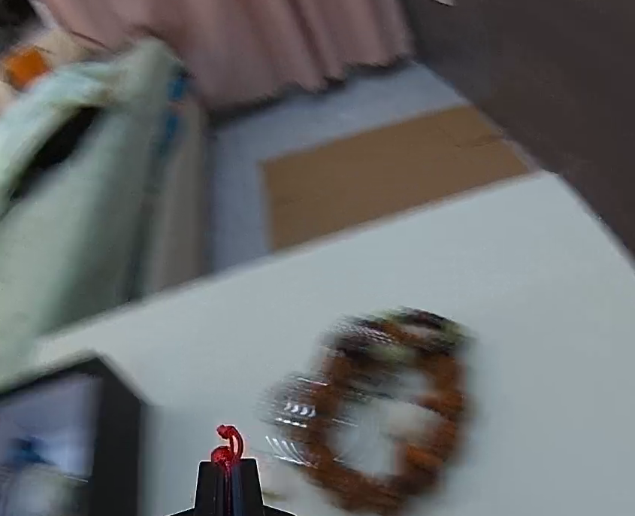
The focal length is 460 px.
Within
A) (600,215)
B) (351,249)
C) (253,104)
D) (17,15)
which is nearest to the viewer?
(351,249)

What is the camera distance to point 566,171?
0.881m

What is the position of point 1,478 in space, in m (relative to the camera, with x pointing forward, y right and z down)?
(0.211, -0.191, 0.129)

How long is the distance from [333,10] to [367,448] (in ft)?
5.067

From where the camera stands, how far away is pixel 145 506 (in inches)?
8.25

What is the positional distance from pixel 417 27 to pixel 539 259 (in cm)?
144.4

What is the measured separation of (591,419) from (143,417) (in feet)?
0.822

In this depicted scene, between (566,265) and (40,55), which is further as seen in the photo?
(40,55)

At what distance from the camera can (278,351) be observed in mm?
267

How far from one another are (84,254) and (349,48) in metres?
1.344

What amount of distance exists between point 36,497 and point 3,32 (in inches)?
98.46

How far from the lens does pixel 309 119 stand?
152.0 centimetres

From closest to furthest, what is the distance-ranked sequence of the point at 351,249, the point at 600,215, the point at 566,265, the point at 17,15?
the point at 566,265 → the point at 351,249 → the point at 600,215 → the point at 17,15

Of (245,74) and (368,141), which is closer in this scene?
(368,141)

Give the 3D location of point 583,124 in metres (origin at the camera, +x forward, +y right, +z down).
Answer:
(0.744, 0.504, -0.272)

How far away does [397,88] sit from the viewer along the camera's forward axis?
59.94 inches

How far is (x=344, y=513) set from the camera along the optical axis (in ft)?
0.612

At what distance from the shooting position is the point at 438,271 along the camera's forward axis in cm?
27.7

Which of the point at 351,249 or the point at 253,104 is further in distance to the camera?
the point at 253,104

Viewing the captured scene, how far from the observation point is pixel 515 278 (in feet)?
0.837

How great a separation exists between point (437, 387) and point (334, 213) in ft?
2.984

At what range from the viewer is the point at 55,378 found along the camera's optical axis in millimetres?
231

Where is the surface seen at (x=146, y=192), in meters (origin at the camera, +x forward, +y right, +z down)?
(0.797, -0.301, -0.126)
